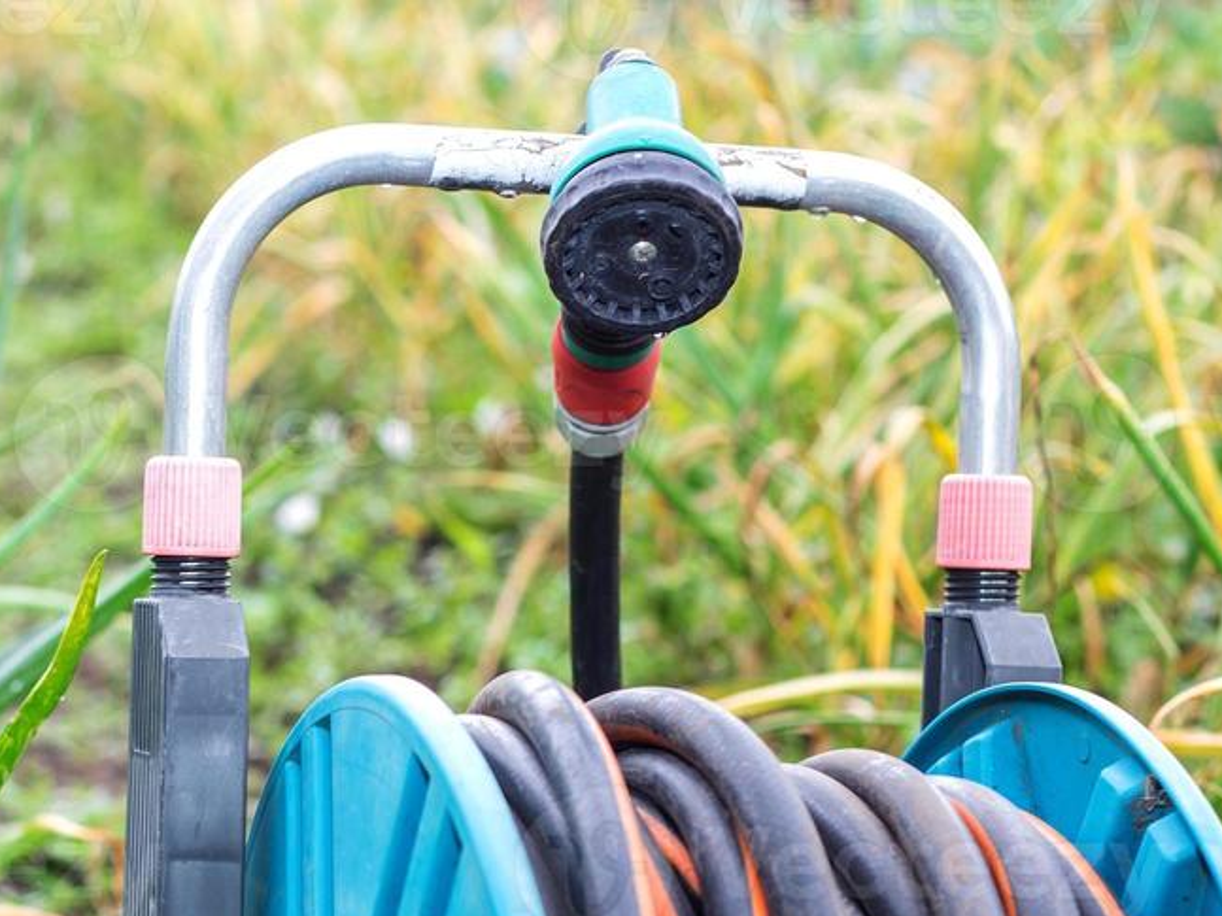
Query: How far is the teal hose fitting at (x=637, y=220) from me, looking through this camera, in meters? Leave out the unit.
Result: 1.38
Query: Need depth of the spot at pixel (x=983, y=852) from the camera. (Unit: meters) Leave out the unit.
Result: 1.29
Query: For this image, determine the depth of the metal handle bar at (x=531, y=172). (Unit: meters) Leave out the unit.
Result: 1.45
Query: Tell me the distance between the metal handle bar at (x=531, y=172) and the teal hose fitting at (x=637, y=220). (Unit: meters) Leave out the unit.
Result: 0.08
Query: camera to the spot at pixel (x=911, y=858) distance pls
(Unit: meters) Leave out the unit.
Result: 1.29
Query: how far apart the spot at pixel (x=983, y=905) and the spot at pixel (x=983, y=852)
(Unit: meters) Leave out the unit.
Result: 0.03
